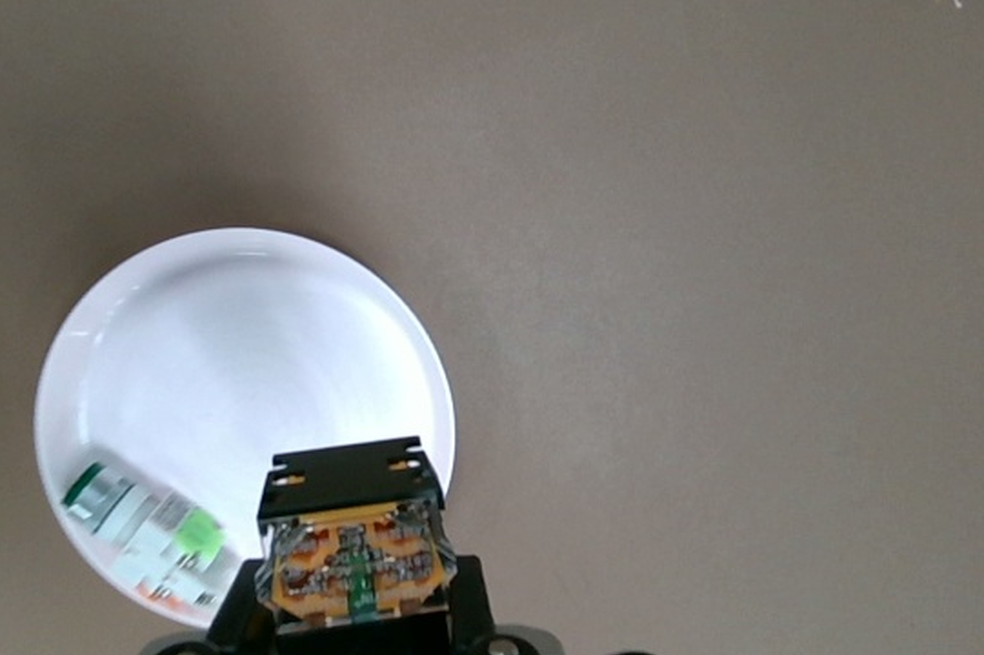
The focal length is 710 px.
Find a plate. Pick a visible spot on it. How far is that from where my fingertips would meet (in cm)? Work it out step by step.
Where the fingertips would meet: at (359, 593), depth ~ 16.4 cm
Plate: at (230, 348), depth ~ 32.0 cm
Forward = object depth - fingertip depth = 32.0 - 16.4 = 15.6 cm
Right of the fingertips ~ -6.9 cm
Down from the fingertips ~ -5.5 cm
Distance = sqrt(forward**2 + right**2 + down**2) = sqrt(15.6**2 + (-6.9)**2 + (-5.5)**2) = 17.9 cm
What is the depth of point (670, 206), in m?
0.317
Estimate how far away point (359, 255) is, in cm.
31.8
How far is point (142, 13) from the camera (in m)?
0.300
